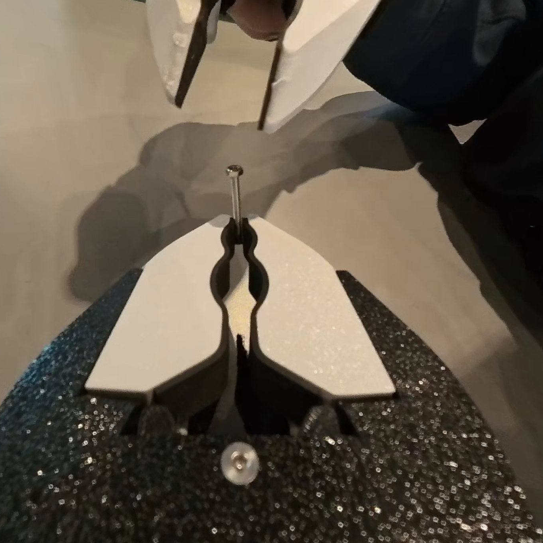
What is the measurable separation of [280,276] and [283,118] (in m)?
0.047

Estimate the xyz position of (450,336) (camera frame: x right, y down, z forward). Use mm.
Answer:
(104, 36, 206)

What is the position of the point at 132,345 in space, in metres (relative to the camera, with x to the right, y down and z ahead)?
(-0.032, 0.016, 0.071)

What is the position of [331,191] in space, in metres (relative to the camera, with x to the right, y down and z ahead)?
(0.045, -0.062, 0.244)

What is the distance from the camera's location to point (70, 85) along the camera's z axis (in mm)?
225

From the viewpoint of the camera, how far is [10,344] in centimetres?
13.6

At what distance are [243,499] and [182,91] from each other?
10.0cm

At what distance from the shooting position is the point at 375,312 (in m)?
0.087

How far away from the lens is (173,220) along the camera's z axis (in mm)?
191

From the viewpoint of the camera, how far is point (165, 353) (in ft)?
0.233

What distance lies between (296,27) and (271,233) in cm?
6.2

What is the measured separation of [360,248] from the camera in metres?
0.223

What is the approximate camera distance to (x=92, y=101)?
0.222 m

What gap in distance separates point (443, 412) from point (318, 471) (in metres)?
0.029

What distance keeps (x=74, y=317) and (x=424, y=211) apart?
0.820ft

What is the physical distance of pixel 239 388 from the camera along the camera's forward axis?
157 mm

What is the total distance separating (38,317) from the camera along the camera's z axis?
14.4 cm

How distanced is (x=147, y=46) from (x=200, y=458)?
1.153 ft
